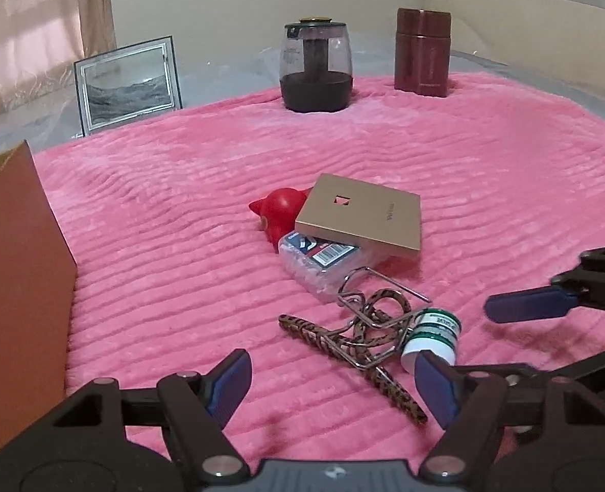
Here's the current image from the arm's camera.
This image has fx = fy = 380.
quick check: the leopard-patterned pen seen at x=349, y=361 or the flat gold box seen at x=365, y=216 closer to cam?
leopard-patterned pen

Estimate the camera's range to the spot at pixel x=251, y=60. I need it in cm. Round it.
111

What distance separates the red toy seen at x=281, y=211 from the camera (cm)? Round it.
31

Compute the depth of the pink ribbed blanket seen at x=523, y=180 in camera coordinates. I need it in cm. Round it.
39

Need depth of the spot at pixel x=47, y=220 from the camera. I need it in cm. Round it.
26

